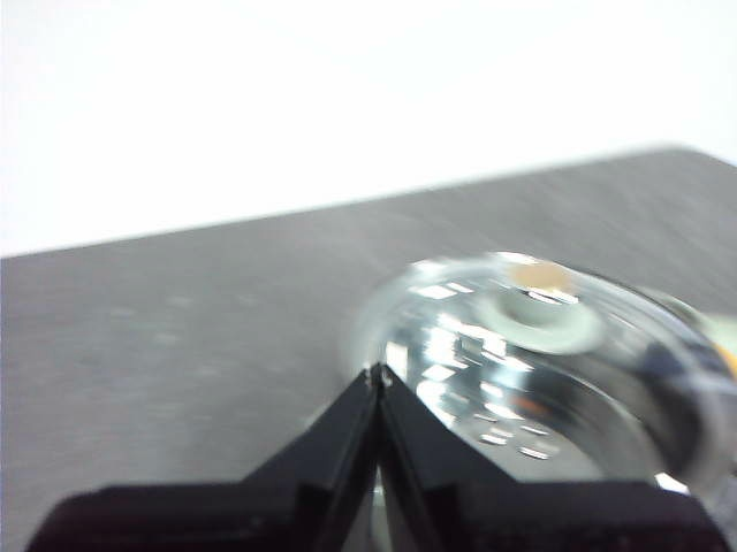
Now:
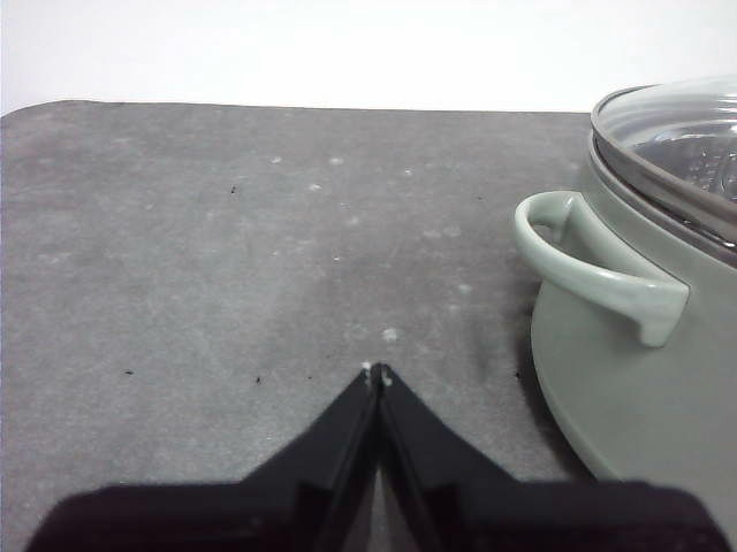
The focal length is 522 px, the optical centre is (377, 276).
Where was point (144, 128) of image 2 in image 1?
out of view
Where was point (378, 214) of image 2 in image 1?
[224, 355]
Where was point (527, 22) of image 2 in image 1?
[320, 133]
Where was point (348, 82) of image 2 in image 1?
[173, 205]
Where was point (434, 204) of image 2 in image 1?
[271, 330]
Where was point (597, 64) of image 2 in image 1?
[385, 155]
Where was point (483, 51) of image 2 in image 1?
[288, 160]
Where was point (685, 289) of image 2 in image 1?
hidden
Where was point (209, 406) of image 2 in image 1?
out of view
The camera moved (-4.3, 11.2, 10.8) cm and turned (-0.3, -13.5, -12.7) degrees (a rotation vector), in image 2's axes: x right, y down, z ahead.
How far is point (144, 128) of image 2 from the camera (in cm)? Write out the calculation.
In image 1: out of view, so can't triangulate
Depth ~ 64.4 cm
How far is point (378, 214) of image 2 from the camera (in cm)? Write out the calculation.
In image 1: (224, 355)
Lens distortion: small
Corrected for the turn = (224, 355) rotated by (0.3, 13.5, 12.7) degrees = (338, 328)
Shift in y = 328 - 214 = 114 px
Pixels from centre = 328 - 276 = 52 px
Depth = (focal length * move down - pixels from centre * move ahead) / shift = (522 * 11.2 - 52 * 10.8) / 114 = (5846.4 - 561.6) / 114 = 5284.8 / 114 = 46.4 cm
